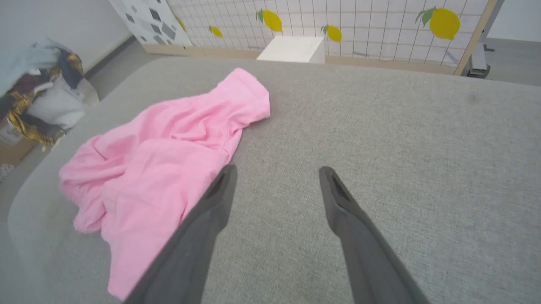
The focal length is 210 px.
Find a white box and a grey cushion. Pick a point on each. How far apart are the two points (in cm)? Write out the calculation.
White box: pixel (293, 48), depth ≈ 79.2 cm
Grey cushion: pixel (401, 139), depth ≈ 22.7 cm
Difference in the image plane ≈ 37.9 cm
Depth difference = 79.2 - 22.7 = 56.5 cm
Total distance = √(difference in the image plane² + depth difference²) = √(37.9² + 56.5²) = 68.0 cm
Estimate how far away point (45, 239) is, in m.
0.292
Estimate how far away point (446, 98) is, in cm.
24.9
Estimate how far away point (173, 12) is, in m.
1.033
